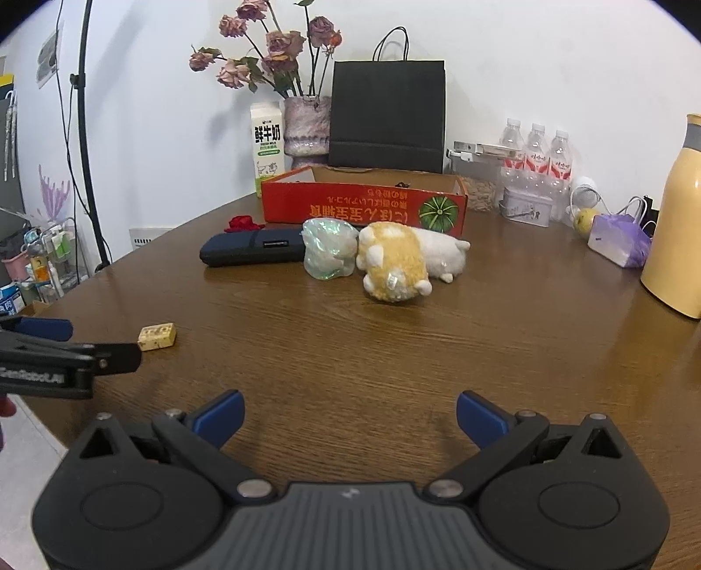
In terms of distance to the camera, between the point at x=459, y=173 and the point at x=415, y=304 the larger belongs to the point at x=459, y=173.
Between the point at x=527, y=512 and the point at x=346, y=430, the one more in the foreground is the point at x=527, y=512.
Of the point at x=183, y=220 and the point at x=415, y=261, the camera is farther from the point at x=183, y=220.
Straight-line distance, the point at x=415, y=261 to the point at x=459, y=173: 45.1cm.
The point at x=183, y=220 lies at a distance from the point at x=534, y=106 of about 114.7cm.
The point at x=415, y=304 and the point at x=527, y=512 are 26.7cm apart.
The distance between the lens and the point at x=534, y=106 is 55.7cm.
